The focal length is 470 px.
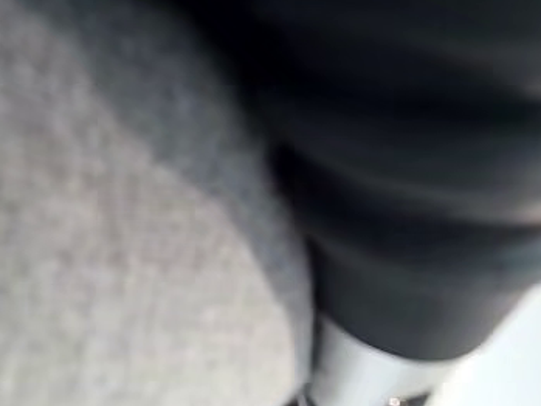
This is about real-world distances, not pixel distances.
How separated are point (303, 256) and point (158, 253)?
0.085 feet

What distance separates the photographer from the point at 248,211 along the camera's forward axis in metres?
0.068

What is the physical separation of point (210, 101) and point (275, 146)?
0.040 feet

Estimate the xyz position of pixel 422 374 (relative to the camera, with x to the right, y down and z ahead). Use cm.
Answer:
(2.6, 3.0, 8.1)

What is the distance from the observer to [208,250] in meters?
0.065

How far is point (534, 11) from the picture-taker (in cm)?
4.9

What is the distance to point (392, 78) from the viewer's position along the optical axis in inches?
2.23

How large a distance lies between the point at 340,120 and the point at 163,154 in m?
0.022

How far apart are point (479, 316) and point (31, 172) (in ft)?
0.215

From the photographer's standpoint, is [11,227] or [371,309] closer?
[11,227]

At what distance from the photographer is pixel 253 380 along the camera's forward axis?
0.073 metres

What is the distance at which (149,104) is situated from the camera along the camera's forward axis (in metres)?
0.060

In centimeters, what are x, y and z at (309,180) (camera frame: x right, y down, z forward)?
(0.5, -0.3, 6.9)

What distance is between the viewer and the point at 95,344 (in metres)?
0.055

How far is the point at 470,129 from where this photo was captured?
0.055 m

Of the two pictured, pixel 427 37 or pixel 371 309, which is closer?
pixel 427 37

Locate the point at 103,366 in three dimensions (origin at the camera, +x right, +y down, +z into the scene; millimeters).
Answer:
(-22, 21, 56)

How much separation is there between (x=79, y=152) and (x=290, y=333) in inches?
1.73

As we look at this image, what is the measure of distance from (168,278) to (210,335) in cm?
1.2

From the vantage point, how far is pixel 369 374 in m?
0.082
